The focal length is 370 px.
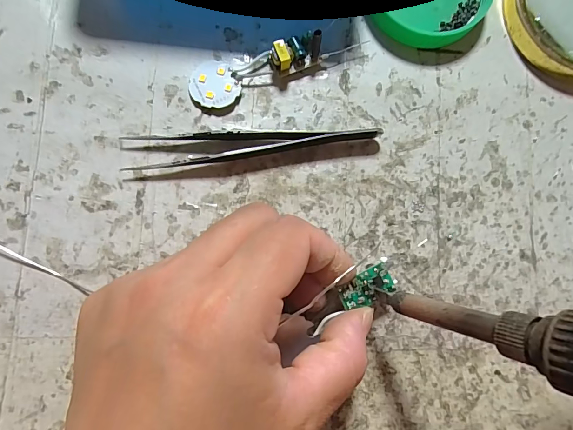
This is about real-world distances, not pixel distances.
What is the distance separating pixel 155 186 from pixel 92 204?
0.027 m

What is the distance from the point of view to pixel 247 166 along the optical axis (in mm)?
168

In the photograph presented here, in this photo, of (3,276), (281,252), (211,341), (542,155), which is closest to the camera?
(211,341)

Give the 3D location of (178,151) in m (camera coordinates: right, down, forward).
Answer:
(-0.049, -0.029, 0.167)

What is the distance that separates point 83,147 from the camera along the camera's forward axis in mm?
164

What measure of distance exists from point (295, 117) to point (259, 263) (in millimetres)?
89

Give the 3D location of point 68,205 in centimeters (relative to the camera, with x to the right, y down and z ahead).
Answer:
(-9.4, -0.4, 16.0)

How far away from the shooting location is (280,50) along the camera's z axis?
0.164 m

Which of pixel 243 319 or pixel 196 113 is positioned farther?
pixel 196 113

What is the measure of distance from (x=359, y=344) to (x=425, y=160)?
0.094m

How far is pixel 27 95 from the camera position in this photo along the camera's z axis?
165 millimetres

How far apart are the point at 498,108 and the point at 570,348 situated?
0.141 metres

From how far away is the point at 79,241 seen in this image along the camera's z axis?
0.158 m

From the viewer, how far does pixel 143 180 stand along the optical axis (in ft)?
0.541

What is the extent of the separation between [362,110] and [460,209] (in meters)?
0.067

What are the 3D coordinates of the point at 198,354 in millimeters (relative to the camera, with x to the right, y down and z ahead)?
(-22, 36, 94)

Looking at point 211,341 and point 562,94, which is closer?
point 211,341

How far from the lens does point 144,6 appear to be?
0.175 m

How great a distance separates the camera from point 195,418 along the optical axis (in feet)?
0.302

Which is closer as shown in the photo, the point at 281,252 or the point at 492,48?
the point at 281,252

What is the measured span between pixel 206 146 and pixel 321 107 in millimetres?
57

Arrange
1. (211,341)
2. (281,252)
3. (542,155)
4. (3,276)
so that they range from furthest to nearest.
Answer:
(542,155), (3,276), (281,252), (211,341)

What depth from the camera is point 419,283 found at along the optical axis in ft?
0.551
